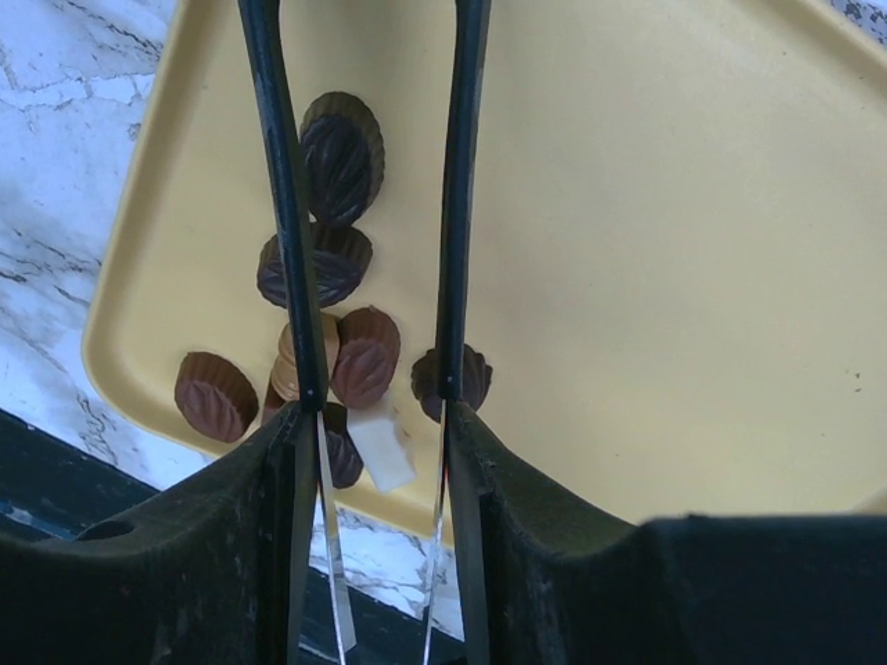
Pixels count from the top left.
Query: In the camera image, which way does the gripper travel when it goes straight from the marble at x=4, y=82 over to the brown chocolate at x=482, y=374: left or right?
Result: Right
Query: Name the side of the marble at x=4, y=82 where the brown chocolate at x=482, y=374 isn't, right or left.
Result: Left
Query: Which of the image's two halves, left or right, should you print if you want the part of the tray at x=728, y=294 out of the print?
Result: Left
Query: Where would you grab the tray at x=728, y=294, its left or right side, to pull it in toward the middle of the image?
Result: Left
